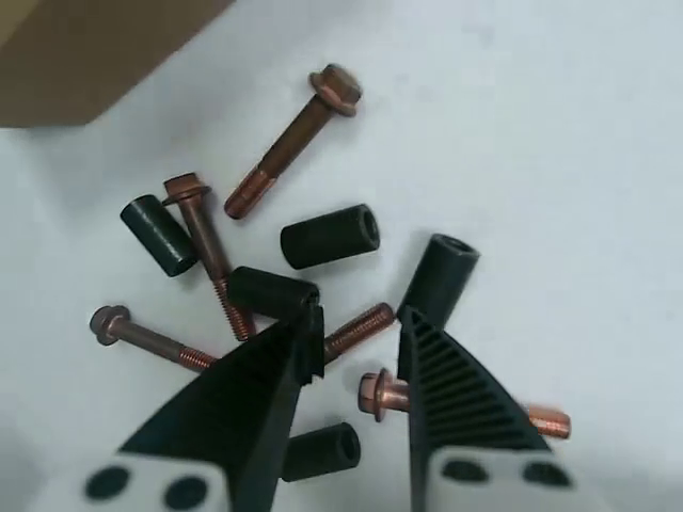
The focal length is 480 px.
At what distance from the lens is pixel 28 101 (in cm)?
18.7

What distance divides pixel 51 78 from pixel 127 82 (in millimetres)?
27

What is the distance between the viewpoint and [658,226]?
14.7cm

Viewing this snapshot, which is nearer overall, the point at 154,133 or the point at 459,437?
the point at 459,437

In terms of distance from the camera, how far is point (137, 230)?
194 mm

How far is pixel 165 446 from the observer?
0.274 ft

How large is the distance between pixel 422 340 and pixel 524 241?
0.06 m

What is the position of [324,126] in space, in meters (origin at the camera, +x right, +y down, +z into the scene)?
(-0.009, -0.047, 0.173)

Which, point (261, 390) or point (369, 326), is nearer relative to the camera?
point (261, 390)

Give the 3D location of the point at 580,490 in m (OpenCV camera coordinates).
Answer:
(0.035, 0.036, 0.074)

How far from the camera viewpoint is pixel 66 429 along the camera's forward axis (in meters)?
0.25

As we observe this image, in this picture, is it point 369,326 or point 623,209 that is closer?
point 623,209

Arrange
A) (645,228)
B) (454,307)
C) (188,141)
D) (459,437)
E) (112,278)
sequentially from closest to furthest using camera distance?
(459,437), (645,228), (454,307), (188,141), (112,278)

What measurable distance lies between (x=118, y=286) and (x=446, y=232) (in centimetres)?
14.9

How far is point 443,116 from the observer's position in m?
0.16

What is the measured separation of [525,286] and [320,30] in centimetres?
11.3

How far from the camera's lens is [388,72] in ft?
0.54

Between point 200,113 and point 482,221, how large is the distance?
115 millimetres

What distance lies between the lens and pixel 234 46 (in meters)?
0.18

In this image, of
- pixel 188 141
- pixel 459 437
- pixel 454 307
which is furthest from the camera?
pixel 188 141

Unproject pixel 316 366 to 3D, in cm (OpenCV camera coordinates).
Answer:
(-0.9, 3.0, 13.1)

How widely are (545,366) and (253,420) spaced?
0.11 m

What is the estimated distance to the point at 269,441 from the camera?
94 mm
